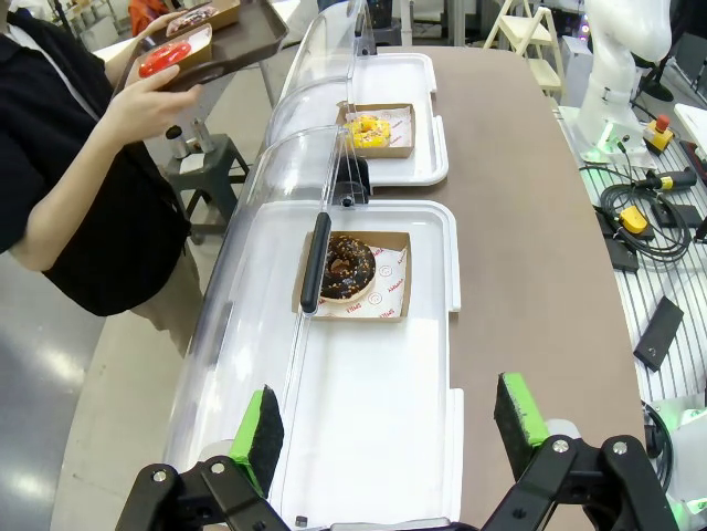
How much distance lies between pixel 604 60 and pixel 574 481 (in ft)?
3.12

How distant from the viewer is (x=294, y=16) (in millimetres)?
1164

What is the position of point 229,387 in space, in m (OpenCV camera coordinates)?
(-0.149, 0.140, 0.455)

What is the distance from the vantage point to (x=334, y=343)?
1.578 ft

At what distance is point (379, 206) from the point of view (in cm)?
57.6

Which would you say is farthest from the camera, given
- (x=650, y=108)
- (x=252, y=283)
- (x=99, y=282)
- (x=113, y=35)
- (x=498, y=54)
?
(x=113, y=35)

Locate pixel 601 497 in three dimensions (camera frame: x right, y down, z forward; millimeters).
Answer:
(66, 60, 80)

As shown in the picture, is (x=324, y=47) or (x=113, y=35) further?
(x=113, y=35)

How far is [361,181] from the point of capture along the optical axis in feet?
1.82

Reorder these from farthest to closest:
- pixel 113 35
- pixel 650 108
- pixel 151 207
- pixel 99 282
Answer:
pixel 113 35 → pixel 650 108 → pixel 151 207 → pixel 99 282

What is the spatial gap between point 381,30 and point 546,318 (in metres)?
2.29

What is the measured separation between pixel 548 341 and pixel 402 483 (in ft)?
0.82

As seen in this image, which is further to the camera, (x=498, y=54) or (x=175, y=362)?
(x=175, y=362)

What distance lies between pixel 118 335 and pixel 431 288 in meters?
1.58

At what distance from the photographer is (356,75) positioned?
825mm

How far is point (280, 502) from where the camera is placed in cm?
37.3

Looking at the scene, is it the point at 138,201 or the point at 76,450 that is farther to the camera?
the point at 76,450

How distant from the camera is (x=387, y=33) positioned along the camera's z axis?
2155 mm

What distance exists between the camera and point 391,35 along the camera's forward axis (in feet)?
7.08

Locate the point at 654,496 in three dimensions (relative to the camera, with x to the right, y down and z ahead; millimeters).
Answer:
(69, 52, 62)

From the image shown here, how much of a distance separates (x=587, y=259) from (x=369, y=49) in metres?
0.67

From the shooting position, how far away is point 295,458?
0.41 meters

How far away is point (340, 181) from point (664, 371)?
639mm
